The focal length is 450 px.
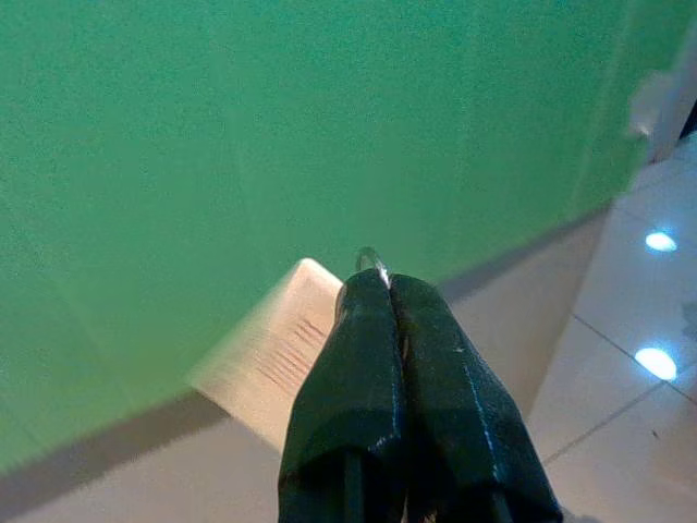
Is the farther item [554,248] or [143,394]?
[554,248]

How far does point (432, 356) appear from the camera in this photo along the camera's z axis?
0.066m

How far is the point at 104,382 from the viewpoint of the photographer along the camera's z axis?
0.674ft

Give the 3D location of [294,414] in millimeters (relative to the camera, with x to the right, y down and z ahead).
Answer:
(-8, 22, 63)

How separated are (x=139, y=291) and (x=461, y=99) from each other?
17.2cm

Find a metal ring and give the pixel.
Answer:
[370,259]

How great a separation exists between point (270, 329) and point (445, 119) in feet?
0.464

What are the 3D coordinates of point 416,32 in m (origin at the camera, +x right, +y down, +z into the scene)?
(0.027, -0.096, 0.187)

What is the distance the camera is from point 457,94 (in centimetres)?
21.4

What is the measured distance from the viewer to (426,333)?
0.071 metres

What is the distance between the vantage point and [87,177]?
6.14 inches

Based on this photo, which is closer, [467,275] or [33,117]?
[33,117]

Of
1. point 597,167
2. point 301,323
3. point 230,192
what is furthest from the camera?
point 597,167

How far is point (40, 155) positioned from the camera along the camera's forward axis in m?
0.146

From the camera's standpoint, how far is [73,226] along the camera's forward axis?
0.533 ft

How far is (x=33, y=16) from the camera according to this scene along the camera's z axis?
0.128m

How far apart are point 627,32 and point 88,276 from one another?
0.298 metres

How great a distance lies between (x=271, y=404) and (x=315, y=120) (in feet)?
0.380
